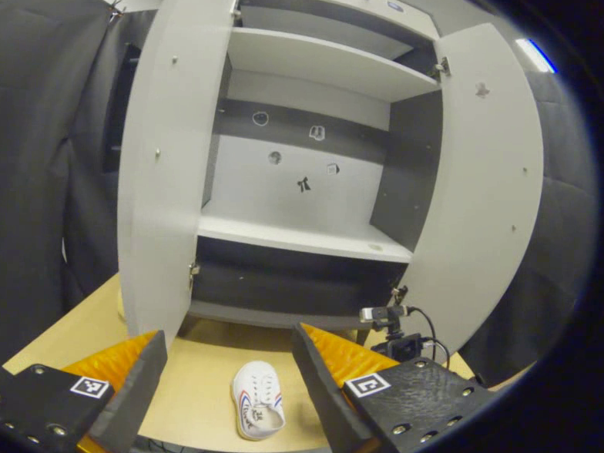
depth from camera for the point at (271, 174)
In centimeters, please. about 63.1 cm
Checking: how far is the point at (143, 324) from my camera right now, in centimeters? about 18.8 cm
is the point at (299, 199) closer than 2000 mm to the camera yes
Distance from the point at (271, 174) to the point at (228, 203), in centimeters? about 14.6 cm
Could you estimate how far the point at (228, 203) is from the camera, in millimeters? about 631 mm
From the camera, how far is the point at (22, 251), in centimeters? about 47.1 cm
